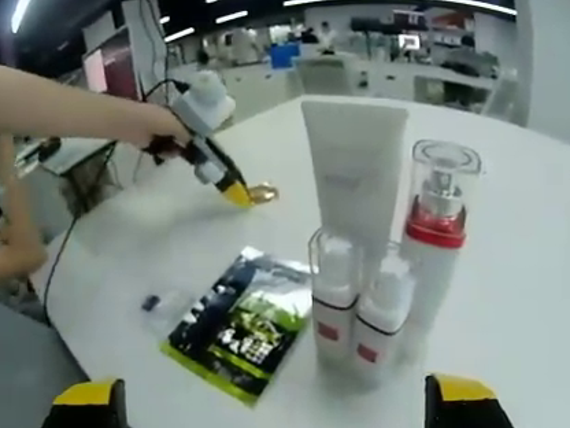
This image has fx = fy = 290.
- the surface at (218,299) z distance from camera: 0.287 meters.
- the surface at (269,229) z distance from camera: 0.385 meters.
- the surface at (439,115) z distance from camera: 0.809 meters.
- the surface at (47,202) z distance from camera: 1.349 meters.
